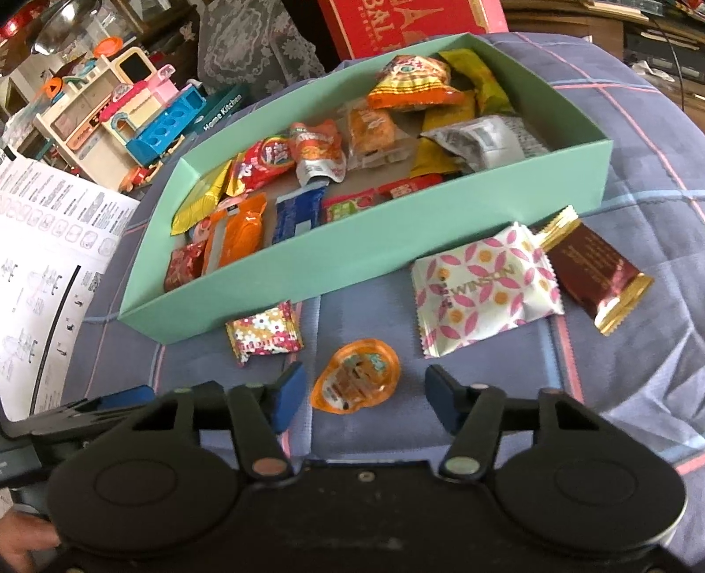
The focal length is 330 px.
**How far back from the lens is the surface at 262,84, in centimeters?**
89.6

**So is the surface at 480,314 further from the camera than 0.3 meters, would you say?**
No

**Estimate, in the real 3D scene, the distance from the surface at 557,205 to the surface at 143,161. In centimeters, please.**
96.8

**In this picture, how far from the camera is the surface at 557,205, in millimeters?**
172

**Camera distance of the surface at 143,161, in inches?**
28.1

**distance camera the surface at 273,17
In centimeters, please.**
69.2

